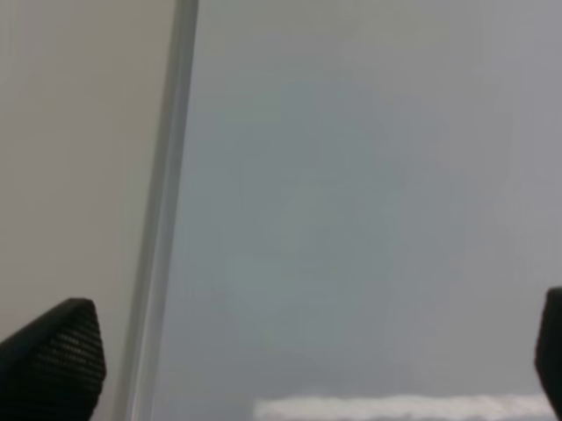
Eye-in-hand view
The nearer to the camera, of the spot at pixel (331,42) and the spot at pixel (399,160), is the spot at pixel (399,160).
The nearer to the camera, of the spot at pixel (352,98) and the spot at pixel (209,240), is the spot at pixel (209,240).
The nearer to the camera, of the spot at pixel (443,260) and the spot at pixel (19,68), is the spot at pixel (443,260).
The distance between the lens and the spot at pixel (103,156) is 42.6 cm.
